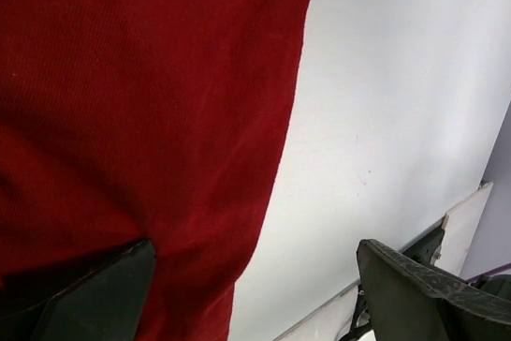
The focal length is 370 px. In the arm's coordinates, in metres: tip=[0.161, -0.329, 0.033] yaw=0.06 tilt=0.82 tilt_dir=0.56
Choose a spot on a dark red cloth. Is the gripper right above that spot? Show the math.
Dark red cloth: at (127, 99)
Where the gripper would land: (222, 227)
Offset right in the image ≈ -0.034 m
Offset up in the image ≈ 0.062 m
Image right, in the arm's axes = (cos(yaw), sin(yaw)) = (cos(0.06), sin(0.06)) = (0.998, 0.060)
Image up, in the arm's axes = (-sin(yaw), cos(yaw)) = (-0.060, 0.998)
Move = offset right × image right + offset up × image up = -0.034 × (0.998, 0.060) + 0.062 × (-0.060, 0.998) = (-0.038, 0.060) m
New position = tip + move = (0.161, -0.329) + (-0.038, 0.060) = (0.123, -0.269) m
Length of the move = √((-0.038)² + 0.060²) = 0.071 m
Lined up (within 0.02 m)? 0.071 ≥ 0.02, so no
